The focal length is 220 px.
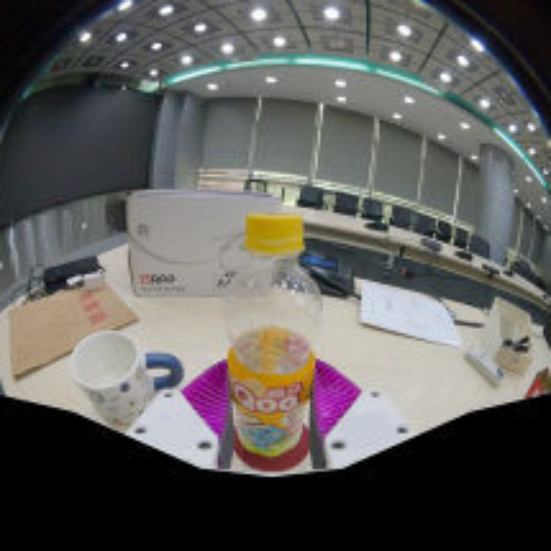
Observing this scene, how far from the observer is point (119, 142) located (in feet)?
8.274

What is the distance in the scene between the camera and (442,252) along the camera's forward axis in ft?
4.768

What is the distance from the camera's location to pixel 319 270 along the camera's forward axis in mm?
584

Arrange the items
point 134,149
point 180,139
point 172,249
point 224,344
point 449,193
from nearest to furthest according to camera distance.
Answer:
1. point 224,344
2. point 172,249
3. point 134,149
4. point 180,139
5. point 449,193

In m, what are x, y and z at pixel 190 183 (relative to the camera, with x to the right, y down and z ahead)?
(-1.888, -2.066, 4.466)

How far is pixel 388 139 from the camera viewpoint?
4033 millimetres

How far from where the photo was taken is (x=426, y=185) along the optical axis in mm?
4282

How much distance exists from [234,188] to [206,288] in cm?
493.4

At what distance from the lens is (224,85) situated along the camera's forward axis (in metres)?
3.203

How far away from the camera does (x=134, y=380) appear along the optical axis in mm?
172

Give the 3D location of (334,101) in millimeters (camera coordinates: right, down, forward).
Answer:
(1278, -3709, 3548)

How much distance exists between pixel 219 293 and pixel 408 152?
5743 millimetres

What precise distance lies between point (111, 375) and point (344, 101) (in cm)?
520.6

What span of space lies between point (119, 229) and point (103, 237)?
1.290 ft

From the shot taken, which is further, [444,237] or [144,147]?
[444,237]

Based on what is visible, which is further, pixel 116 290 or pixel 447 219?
pixel 447 219

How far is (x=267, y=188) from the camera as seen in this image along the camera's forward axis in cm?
450.8

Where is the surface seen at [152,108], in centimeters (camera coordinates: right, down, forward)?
(-239.7, -326.5, 290.1)

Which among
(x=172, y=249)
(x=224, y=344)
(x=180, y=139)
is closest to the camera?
(x=224, y=344)

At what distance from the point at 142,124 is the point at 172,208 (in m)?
4.304

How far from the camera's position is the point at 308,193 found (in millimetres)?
4262

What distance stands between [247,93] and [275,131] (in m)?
1.188

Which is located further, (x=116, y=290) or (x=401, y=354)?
(x=116, y=290)
